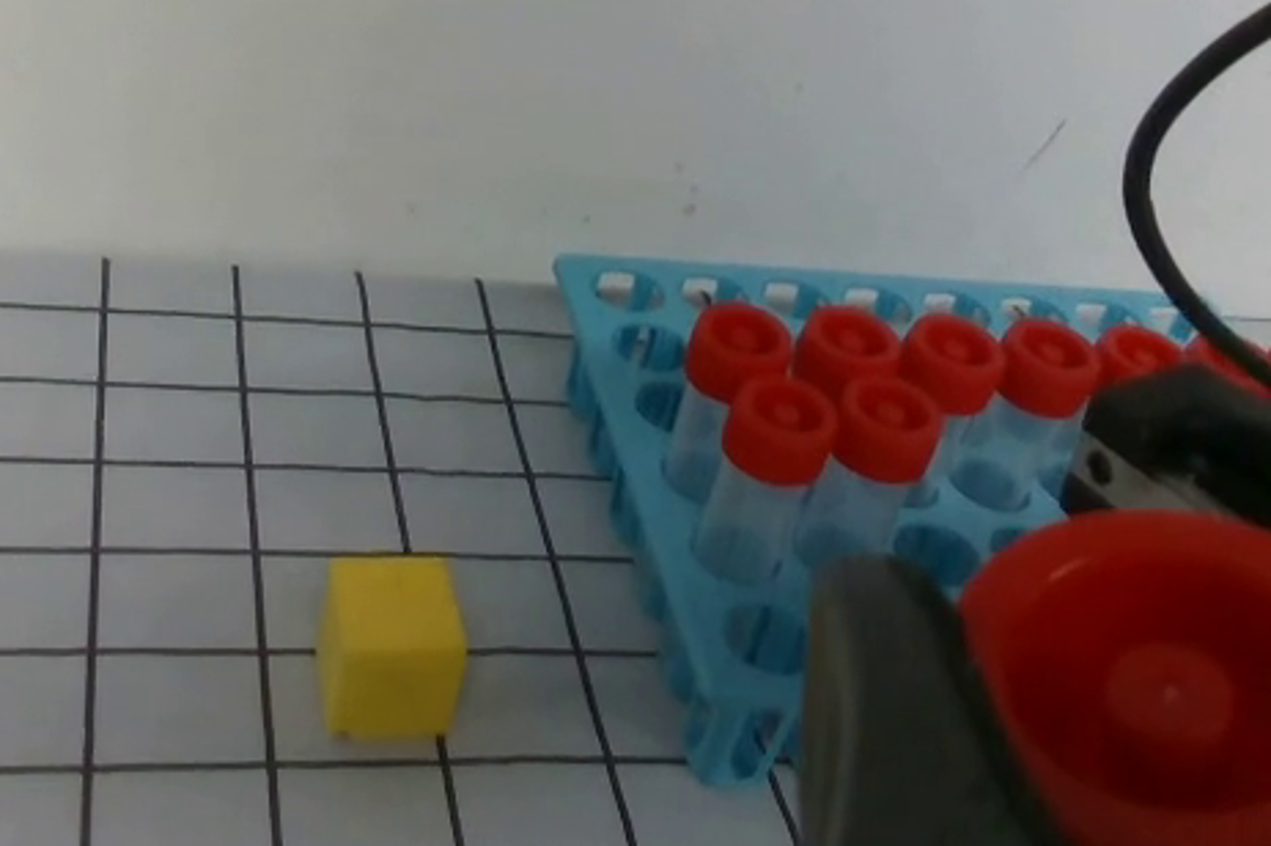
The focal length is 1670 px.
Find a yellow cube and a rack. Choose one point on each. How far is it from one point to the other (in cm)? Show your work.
Yellow cube: at (388, 644), depth ≈ 47.9 cm
Rack: at (654, 493), depth ≈ 53.8 cm
Gap across the image ≈ 8.9 cm
Depth gap = 53.8 − 47.9 = 5.9 cm
Straight-line distance = √(gap across the image² + depth gap²) = √(8.9² + 5.9²) = 10.7 cm
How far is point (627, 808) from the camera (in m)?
0.494
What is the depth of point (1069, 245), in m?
0.745
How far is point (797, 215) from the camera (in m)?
0.711
